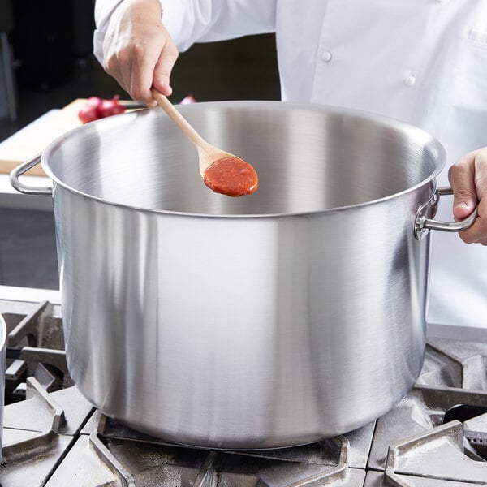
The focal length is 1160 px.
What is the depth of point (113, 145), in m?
1.45
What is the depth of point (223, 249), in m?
1.08
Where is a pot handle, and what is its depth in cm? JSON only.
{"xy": [438, 224], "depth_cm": 117.7}
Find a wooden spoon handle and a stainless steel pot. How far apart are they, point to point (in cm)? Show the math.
Wooden spoon handle: at (178, 119), depth ≈ 142.6 cm
Stainless steel pot: at (245, 270), depth ≈ 109.4 cm
Gap across the image ≈ 19.5 cm
Depth gap = 142.6 - 109.4 = 33.2 cm
Distance = sqrt(gap across the image^2 + depth gap^2) = sqrt(19.5^2 + 33.2^2) = 38.5 cm
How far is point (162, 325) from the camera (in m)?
1.14
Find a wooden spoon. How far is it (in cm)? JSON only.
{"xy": [214, 158], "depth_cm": 142.8}
